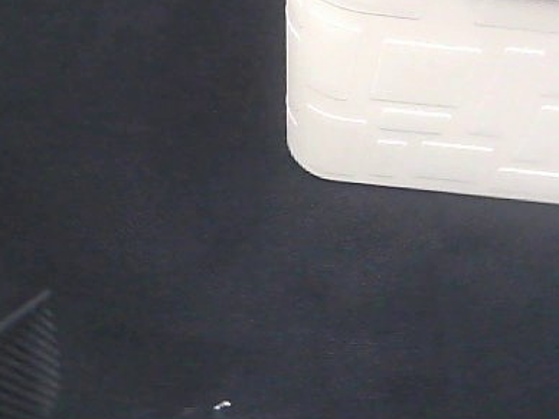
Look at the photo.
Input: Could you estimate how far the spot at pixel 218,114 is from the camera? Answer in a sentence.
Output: Looking through the camera, the spot at pixel 218,114 is about 17 in away.
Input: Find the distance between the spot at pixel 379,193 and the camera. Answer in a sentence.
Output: The spot at pixel 379,193 sits 16 in from the camera.
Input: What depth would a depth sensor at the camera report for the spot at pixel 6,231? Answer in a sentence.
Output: The z-distance from the camera to the spot at pixel 6,231 is 15 in.
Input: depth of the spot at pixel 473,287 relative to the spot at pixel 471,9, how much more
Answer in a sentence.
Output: The spot at pixel 473,287 sits deeper in the scene than the spot at pixel 471,9, by 3 in.
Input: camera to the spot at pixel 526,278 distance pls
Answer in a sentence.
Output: The range from the camera to the spot at pixel 526,278 is 15 in.
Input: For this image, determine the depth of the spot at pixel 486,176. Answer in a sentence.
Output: The spot at pixel 486,176 appears at a camera distance of 16 in.
